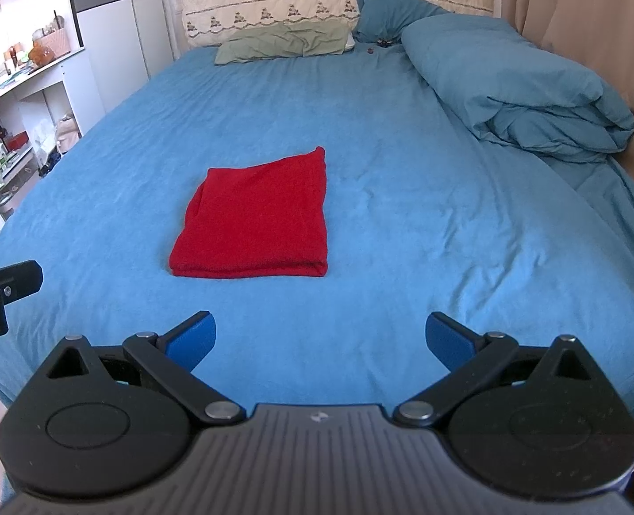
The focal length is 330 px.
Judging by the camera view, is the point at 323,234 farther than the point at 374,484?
Yes

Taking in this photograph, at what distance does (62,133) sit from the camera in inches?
43.17

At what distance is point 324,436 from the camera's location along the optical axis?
0.173 feet

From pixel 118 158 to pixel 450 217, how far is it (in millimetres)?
837

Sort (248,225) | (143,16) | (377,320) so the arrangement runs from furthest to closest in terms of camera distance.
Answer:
(143,16), (248,225), (377,320)

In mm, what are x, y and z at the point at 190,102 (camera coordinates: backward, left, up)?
(-1007, 448, 542)

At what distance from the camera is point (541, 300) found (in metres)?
0.374

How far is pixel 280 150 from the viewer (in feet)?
2.344

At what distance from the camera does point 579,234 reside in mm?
449

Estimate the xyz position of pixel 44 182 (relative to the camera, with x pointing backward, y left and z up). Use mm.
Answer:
(-713, 810, 211)

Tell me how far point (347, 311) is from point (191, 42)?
1960 millimetres

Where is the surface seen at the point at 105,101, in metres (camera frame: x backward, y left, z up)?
(-1.063, 0.896, 0.646)

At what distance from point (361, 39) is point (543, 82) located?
1.227 m

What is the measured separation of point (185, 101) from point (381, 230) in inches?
36.81

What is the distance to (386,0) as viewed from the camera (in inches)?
50.25

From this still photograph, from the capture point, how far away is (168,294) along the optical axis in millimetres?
434

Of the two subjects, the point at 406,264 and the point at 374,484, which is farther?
the point at 406,264

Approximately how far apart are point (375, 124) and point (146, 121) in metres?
0.738

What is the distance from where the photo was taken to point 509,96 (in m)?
0.568

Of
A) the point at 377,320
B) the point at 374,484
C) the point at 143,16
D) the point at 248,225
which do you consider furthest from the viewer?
the point at 143,16

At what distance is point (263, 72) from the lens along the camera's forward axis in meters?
1.187

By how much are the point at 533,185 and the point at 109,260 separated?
0.806 metres

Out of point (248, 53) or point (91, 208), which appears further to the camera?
point (248, 53)
